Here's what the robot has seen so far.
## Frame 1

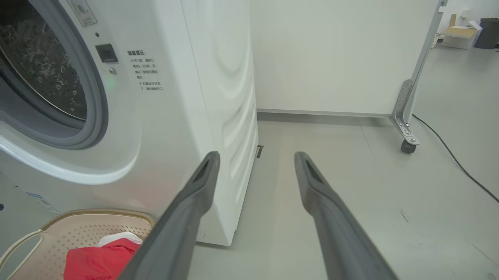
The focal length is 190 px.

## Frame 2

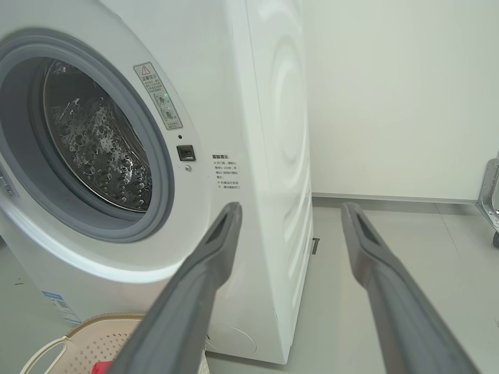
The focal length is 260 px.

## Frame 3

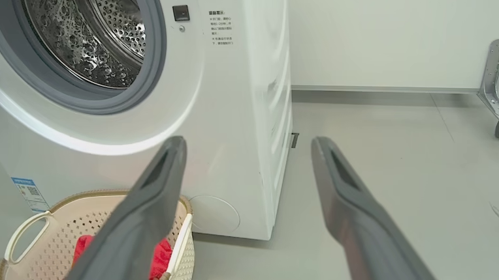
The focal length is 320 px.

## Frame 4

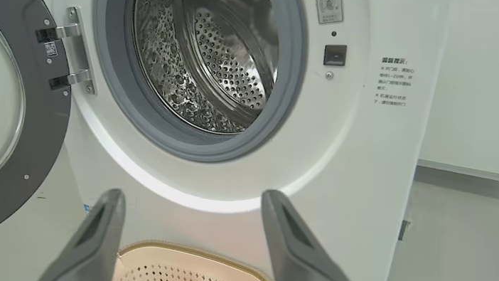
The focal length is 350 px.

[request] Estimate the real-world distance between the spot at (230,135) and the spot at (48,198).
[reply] A string stretched from the spot at (230,135) to the spot at (48,198) would measure 0.722 m.
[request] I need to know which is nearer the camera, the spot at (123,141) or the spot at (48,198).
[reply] Comparing the spot at (123,141) and the spot at (48,198), the smaller distance from the camera belongs to the spot at (123,141).
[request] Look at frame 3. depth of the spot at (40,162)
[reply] The spot at (40,162) is at a depth of 0.612 m.
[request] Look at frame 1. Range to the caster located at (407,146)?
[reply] The depth at the caster located at (407,146) is 0.669 m.
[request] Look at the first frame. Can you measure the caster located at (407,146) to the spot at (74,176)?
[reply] A string stretched from the caster located at (407,146) to the spot at (74,176) would measure 0.986 m.
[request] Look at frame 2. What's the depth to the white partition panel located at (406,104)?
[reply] The distance from the camera to the white partition panel located at (406,104) is 0.728 m.
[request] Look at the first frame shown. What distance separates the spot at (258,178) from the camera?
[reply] The range from the camera to the spot at (258,178) is 0.665 m.
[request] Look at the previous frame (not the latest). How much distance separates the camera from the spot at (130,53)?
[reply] Measured from the camera, the spot at (130,53) is 0.842 m away.
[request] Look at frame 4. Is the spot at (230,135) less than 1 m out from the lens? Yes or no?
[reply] yes
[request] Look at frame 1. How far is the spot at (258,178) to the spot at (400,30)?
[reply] From the spot at (258,178) to the spot at (400,30) it is 0.685 m.
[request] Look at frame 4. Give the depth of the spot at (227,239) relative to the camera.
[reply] The picture puts the spot at (227,239) at a depth of 0.518 m.
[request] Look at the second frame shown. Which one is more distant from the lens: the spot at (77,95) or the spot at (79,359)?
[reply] Looking at the spot at (77,95) and the spot at (79,359), the one further back is the spot at (77,95).
